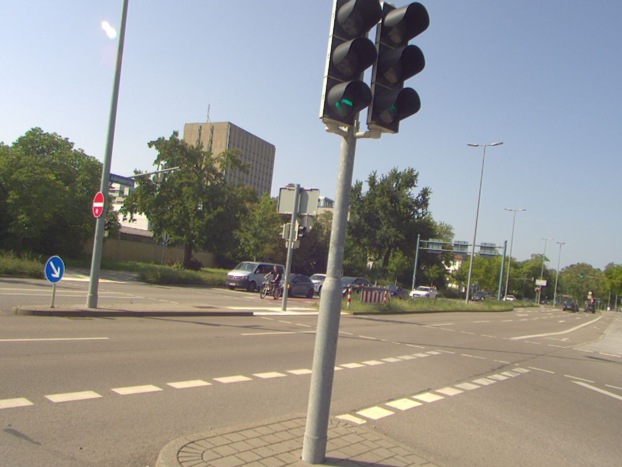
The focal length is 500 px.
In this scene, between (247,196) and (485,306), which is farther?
(247,196)

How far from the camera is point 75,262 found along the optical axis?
109 feet

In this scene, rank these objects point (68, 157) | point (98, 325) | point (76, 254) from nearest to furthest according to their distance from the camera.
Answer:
point (98, 325) → point (68, 157) → point (76, 254)

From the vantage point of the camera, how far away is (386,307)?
75.1 feet

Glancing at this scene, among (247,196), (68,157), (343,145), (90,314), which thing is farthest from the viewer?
(247,196)

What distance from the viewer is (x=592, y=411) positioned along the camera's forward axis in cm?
722

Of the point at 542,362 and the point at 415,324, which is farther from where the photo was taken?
the point at 415,324

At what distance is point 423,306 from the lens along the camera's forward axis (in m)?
26.7

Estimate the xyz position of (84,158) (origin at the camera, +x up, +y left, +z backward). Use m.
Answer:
(4.28, 13.55, -29.66)

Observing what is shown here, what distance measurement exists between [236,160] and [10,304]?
3546 cm

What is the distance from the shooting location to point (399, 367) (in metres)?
8.63

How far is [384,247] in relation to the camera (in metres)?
79.0

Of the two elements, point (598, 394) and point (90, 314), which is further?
point (90, 314)

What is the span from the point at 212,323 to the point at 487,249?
56359mm

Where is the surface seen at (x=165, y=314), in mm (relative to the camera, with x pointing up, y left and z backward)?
(-2007, 3766, -12667)

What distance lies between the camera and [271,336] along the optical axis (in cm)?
1099

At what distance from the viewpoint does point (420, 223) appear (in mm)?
76841

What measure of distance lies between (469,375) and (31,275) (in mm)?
21666

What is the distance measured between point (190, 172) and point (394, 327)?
33.5 m

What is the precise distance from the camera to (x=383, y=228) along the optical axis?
76274mm

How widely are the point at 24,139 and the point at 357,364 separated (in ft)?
97.9

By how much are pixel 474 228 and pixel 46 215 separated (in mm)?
29312

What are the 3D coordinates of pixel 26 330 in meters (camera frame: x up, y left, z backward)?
(-1.58, 4.84, -8.23)
